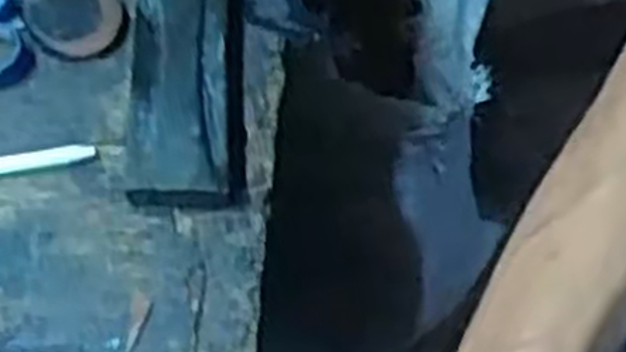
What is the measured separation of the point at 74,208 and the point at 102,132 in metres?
0.049

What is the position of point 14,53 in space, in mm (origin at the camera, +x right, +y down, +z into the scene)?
(-160, -66, 600)

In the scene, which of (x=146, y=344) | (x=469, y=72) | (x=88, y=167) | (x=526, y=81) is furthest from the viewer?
(x=526, y=81)

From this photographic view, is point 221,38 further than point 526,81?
No

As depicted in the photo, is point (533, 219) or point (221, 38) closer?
point (533, 219)

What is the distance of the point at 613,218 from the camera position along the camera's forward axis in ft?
1.197

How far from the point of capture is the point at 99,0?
0.625m

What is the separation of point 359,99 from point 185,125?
0.286 metres

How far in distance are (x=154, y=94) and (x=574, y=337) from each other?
302mm

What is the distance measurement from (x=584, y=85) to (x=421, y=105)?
3.466ft

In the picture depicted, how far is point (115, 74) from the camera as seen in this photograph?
602 millimetres

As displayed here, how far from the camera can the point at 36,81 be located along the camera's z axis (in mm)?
598

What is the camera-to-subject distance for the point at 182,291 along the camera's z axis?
0.526 m

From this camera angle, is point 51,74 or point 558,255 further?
point 51,74

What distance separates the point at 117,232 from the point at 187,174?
4.4 cm

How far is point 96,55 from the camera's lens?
608mm

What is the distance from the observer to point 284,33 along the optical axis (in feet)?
2.050

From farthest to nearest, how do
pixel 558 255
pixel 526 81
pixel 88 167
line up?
pixel 526 81, pixel 88 167, pixel 558 255

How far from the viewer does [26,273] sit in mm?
532

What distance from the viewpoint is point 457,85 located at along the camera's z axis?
35.63 inches

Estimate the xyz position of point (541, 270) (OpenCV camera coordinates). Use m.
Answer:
(0.075, 0.031, 0.367)

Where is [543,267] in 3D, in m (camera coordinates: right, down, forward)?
(0.075, 0.030, 0.367)
